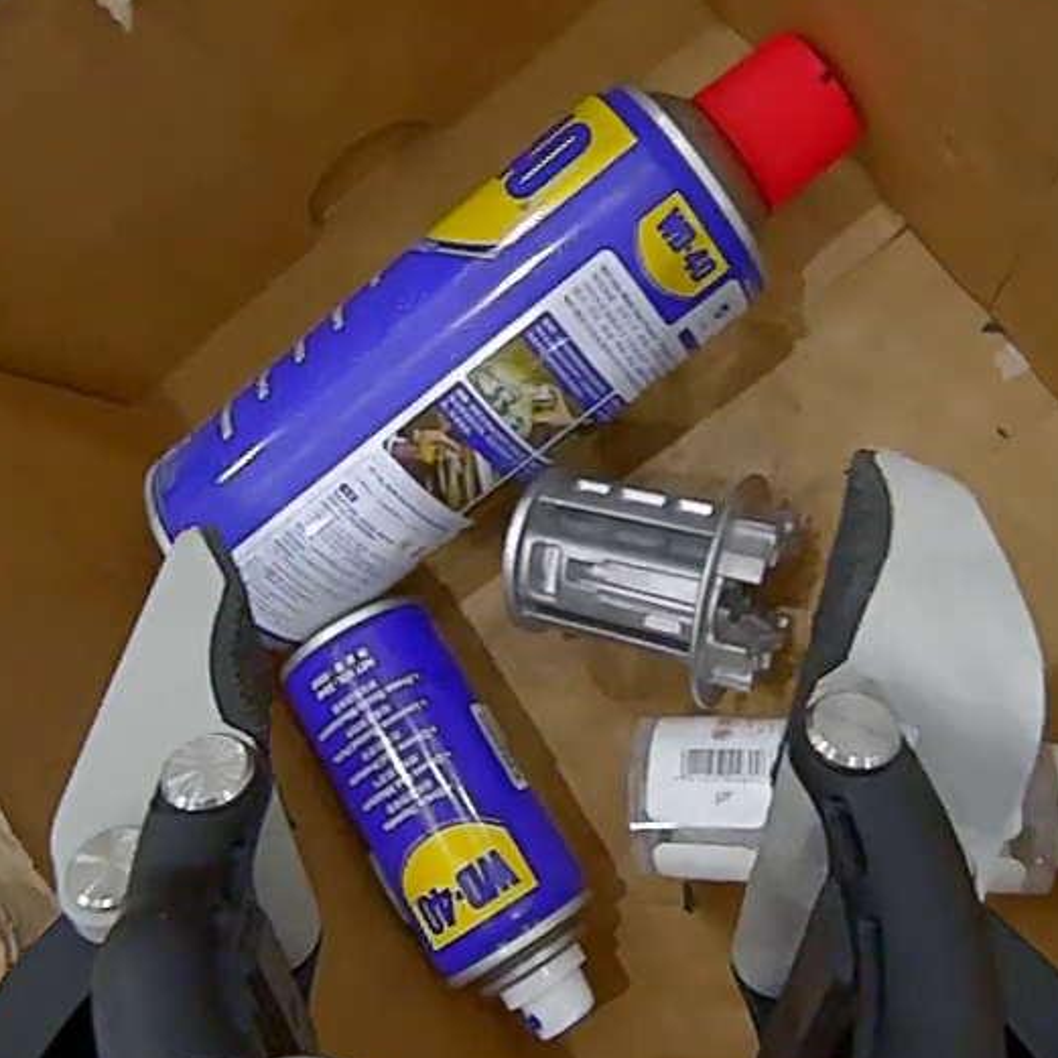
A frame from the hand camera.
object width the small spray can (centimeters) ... 4
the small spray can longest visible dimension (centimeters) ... 12
